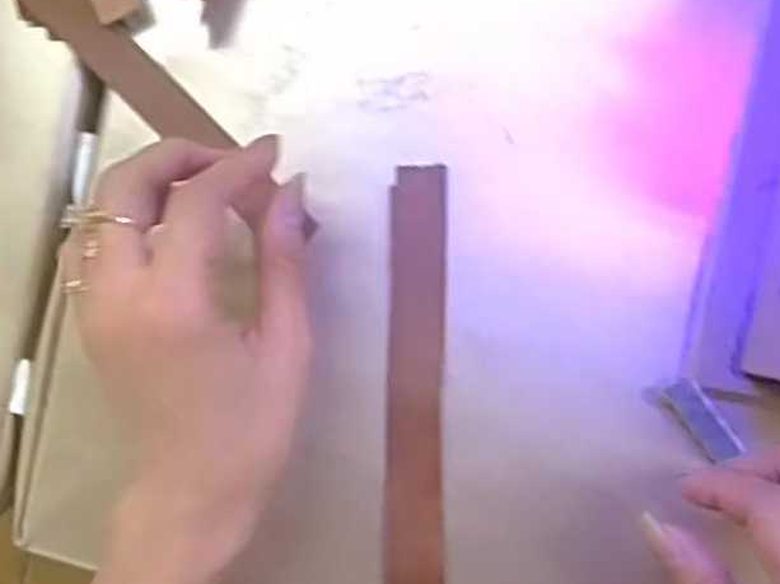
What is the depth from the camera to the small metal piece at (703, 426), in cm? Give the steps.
Edge pixels: (672, 383), (734, 458)
Actual size parallel to the image plane ≈ 3.7 cm
Size in the image = √((734 - 672)² + (458 - 383)²) = 97 px
Focal length ≈ 910 px
Distance = focal length × actual size / size in the image = 910 × 3.7 / 97 = 34.7 cm
